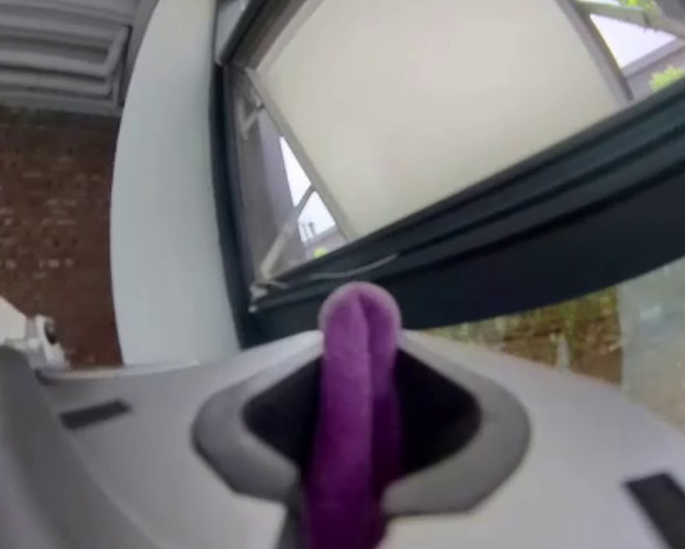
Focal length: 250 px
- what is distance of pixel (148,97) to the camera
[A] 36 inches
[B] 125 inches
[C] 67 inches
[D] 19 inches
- D
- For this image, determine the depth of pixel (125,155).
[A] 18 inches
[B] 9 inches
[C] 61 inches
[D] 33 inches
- A
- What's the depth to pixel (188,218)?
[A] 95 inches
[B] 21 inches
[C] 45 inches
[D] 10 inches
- B
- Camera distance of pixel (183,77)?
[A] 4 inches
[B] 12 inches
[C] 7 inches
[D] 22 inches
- D
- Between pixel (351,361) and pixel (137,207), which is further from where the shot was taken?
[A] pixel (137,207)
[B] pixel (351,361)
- A
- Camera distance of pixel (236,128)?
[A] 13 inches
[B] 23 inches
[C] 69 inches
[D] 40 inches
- B
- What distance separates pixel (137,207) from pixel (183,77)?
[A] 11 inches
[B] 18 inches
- B
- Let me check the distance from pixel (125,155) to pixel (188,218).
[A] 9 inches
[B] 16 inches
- A
